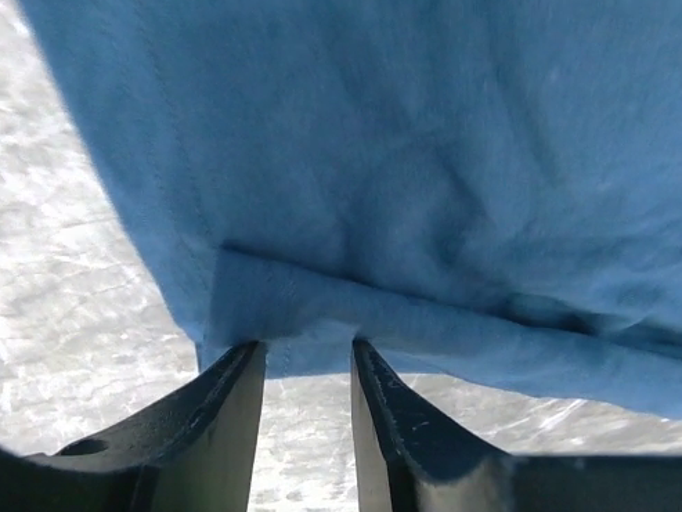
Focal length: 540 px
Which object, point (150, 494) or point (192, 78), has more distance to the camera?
point (192, 78)
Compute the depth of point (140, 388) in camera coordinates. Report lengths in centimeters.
18.3 centimetres
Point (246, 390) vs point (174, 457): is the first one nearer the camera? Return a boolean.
false
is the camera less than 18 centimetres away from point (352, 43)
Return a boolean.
true
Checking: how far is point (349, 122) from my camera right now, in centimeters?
11.2 centimetres
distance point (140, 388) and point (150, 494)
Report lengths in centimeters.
14.3 centimetres
